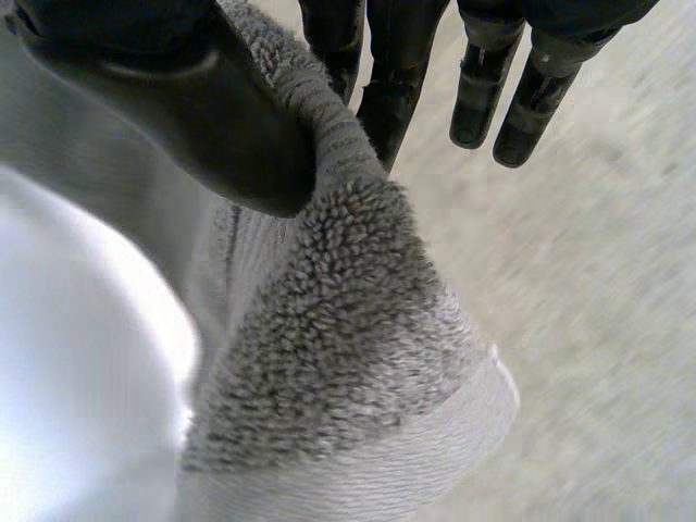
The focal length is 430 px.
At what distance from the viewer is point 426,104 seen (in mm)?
617

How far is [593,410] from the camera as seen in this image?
0.550 metres

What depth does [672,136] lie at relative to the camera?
0.532 metres

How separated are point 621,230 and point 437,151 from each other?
25.9 centimetres

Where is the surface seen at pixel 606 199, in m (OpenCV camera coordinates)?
(0.340, -0.075, 0.551)

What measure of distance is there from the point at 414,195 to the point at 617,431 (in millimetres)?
406

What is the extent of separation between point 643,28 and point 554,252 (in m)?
0.305

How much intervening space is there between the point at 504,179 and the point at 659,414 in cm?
35.5

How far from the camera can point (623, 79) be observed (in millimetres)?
547

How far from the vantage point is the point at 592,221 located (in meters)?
0.555

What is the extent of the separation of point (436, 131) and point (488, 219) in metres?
0.146

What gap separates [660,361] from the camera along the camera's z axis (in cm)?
53.3

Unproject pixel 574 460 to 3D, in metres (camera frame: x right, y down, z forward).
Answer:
(0.302, 0.266, 0.555)

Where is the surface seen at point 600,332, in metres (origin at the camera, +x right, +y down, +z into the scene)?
(0.333, 0.097, 0.552)

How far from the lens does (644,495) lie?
1.749 ft

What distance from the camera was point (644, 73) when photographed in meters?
0.540

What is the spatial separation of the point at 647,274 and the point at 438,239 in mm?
266

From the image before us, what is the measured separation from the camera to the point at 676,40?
20.94 inches
